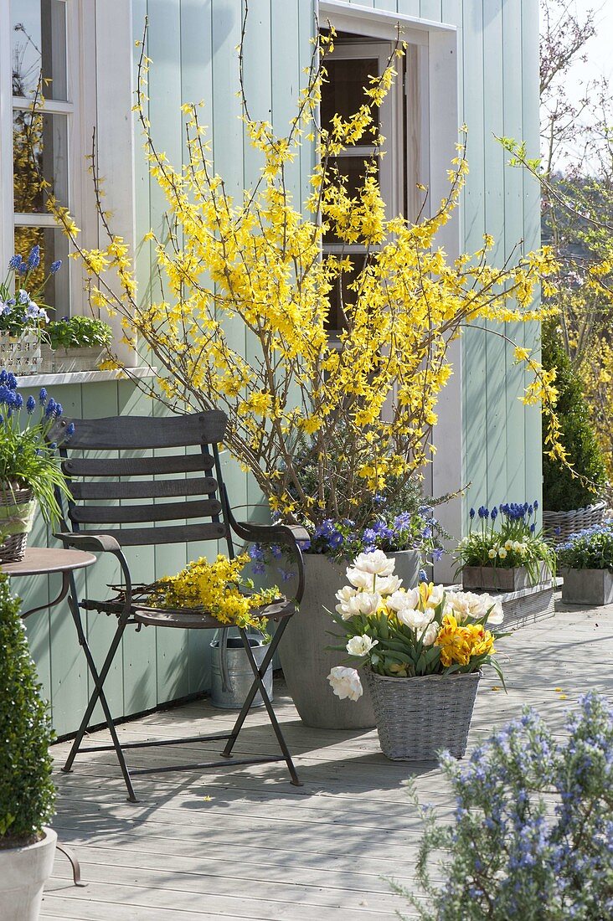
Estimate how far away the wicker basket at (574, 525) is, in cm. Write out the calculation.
Edges: (542, 525), (605, 516)
True span ≈ 36.1 cm
Apparent span = sqrt((605 - 542)^2 + (525 - 516)^2) = 64 px
Focal length ≈ 2280 px
Depth = focal length * true span / apparent span = 2280 * 36.1 / 64 = 1286.1 cm
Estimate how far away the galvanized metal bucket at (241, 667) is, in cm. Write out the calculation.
Edges: (238, 635), (238, 709)
True span ≈ 25.4 cm
Apparent span = 709 - 635 = 74 px
Depth = focal length * true span / apparent span = 2280 * 25.4 / 74 = 782.6 cm
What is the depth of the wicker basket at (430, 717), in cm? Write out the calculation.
Edges: (367, 681), (479, 681)
True span ≈ 32.6 cm
Apparent span = 479 - 367 = 112 px
Depth = focal length * true span / apparent span = 2280 * 32.6 / 112 = 663.6 cm
